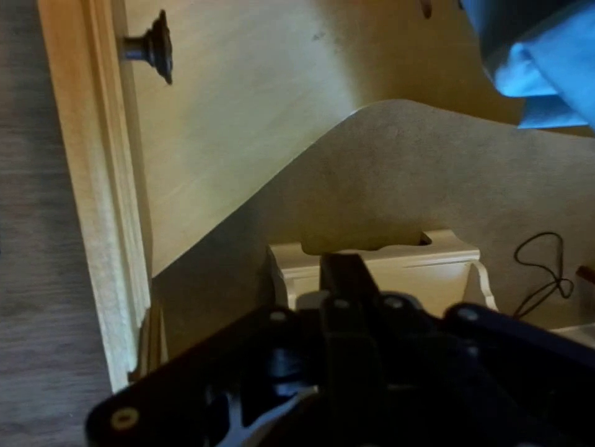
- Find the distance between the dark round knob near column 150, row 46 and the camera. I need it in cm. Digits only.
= 18.9
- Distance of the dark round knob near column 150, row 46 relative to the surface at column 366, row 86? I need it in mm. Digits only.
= 322
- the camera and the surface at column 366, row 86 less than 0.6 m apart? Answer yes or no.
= yes
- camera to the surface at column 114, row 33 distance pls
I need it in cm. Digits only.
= 16.1
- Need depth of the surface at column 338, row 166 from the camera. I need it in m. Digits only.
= 0.983
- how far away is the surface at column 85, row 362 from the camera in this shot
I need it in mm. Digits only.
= 283
